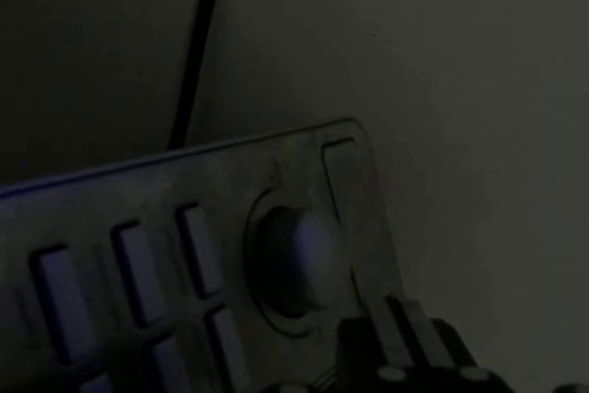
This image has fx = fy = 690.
To grasp the round knob at pixel column 296, row 240, what opening width is needed? Measure in centimetres. Answer in JSON.
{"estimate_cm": 2.6}
the depth at the round knob at pixel column 296, row 240? Measure in centimetres. Answer in JSON.
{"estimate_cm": 19.8}
